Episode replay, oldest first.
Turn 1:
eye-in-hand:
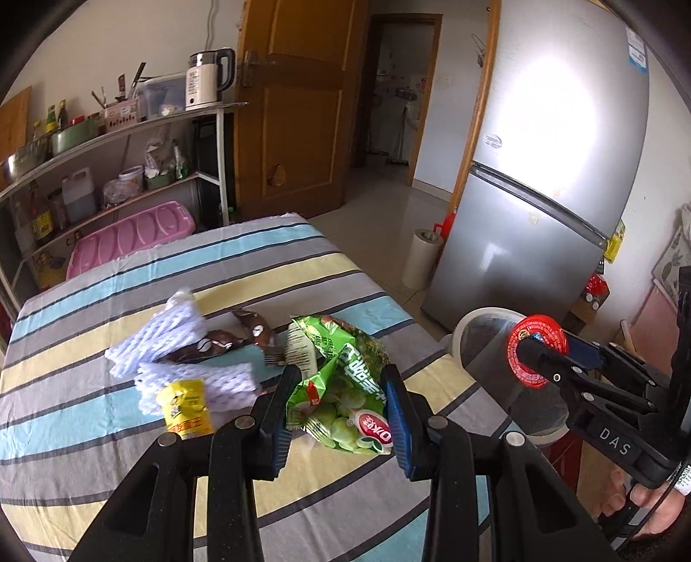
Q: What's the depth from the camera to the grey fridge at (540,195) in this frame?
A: 21.1 inches
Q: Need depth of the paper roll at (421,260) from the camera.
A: 42.3 inches
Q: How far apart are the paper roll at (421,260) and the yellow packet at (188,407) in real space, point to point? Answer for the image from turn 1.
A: 41.4 inches
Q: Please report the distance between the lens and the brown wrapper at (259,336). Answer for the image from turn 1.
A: 9.2 inches
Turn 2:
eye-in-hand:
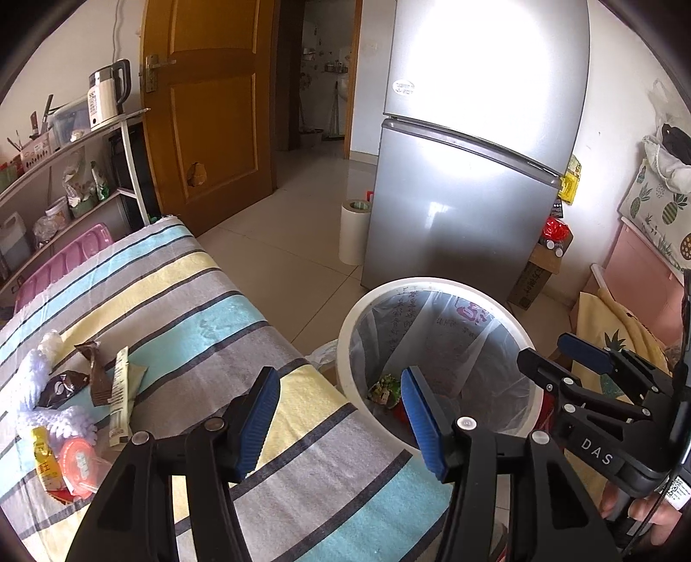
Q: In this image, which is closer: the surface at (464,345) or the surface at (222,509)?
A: the surface at (222,509)
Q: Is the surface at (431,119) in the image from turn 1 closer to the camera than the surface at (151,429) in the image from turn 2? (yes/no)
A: no
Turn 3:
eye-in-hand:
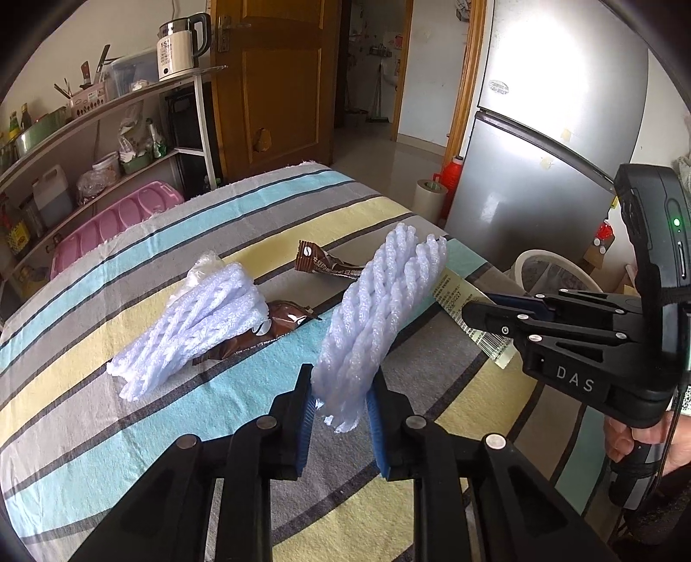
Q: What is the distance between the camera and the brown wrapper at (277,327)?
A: 6.5 inches
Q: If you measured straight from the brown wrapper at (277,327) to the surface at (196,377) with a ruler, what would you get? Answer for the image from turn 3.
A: 2.5 inches
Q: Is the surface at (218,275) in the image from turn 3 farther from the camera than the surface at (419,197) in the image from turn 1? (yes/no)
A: no
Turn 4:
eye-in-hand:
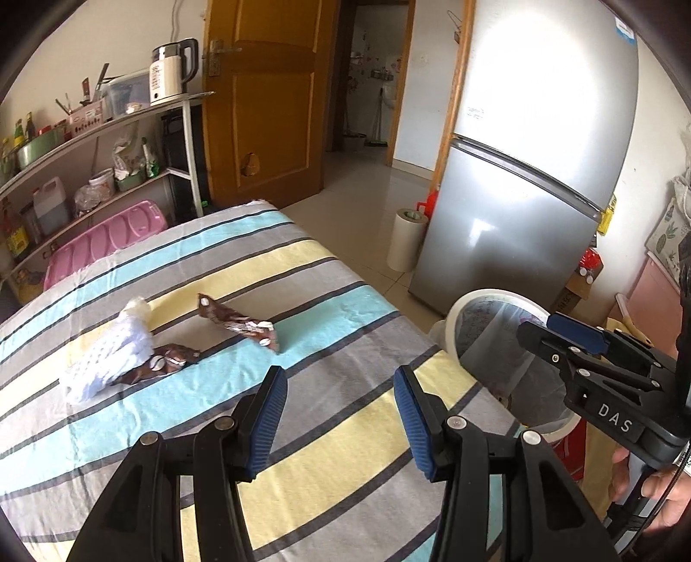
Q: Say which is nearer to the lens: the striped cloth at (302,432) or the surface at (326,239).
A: the striped cloth at (302,432)
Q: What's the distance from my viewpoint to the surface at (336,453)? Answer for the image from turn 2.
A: 5.9 inches
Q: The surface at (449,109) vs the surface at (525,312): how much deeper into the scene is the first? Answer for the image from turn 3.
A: 64.4 inches
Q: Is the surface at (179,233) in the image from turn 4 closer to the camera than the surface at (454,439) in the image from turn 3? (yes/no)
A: no
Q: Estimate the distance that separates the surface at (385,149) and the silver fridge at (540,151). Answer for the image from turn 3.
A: 71.3 inches
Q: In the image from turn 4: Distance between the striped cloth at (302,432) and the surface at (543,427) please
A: 12.4 inches
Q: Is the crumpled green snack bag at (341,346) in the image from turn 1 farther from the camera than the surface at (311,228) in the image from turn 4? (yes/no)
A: no
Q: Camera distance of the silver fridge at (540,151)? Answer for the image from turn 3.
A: 19.0 inches
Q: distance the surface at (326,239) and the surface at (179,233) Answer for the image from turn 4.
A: 38.9 inches
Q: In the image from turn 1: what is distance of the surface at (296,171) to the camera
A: 51.6 inches
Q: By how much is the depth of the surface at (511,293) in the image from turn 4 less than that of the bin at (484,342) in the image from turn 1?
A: 2.3 inches
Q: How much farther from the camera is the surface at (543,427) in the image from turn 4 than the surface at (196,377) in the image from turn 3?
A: 4.0 inches
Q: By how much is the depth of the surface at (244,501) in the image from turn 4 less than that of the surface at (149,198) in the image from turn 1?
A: 31.2 inches
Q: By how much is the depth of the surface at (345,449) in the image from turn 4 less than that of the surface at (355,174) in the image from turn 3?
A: 55.7 inches
